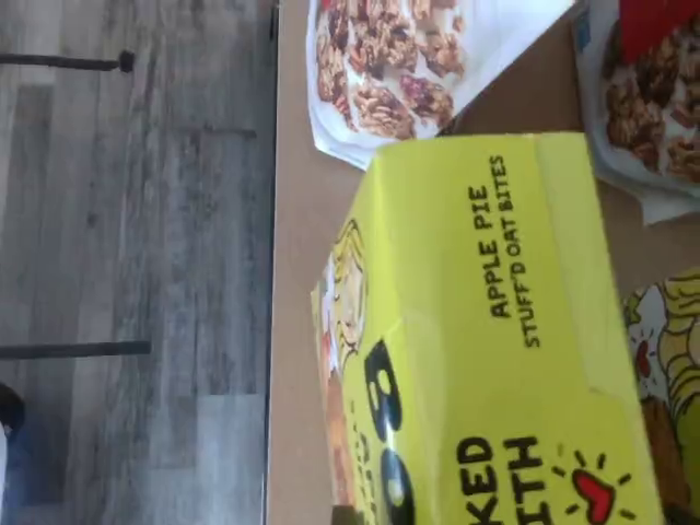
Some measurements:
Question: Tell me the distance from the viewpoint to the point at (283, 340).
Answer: 11 inches

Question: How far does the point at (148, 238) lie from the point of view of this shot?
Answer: 39 inches

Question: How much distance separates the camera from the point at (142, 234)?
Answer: 40 inches

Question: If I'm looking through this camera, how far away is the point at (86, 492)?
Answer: 36 inches

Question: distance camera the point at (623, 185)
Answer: 12 inches

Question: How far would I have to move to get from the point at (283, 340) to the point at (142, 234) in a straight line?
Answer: 31 inches

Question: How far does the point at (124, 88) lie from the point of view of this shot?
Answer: 42 inches

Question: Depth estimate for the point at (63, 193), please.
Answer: 40 inches

